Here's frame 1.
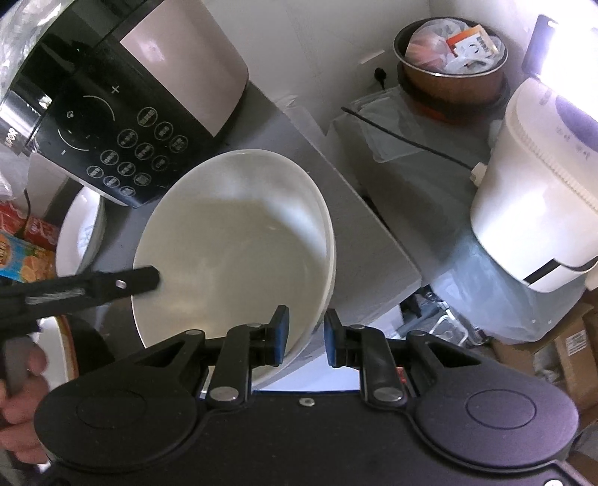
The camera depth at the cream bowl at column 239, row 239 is 201 mm.
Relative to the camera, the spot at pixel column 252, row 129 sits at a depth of 297 mm.
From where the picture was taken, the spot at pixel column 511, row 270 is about 350 mm away.
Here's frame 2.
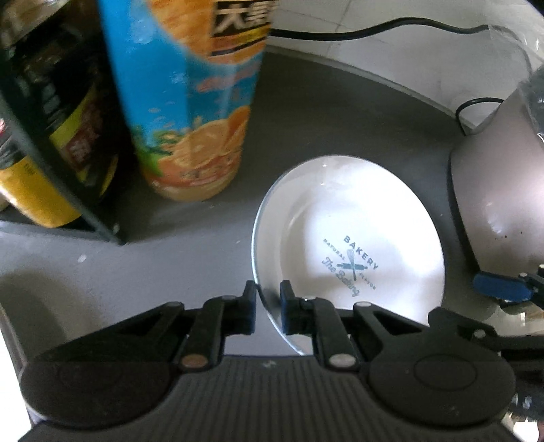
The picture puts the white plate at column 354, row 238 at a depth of 209 mm.
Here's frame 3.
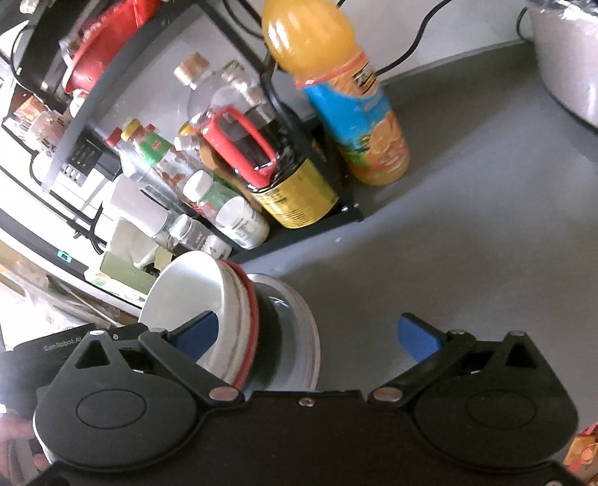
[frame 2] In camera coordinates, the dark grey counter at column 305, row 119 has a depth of 304 mm.
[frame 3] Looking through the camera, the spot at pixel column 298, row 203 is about 316 mm away.
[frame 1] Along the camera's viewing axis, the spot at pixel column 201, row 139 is 256 mm out.
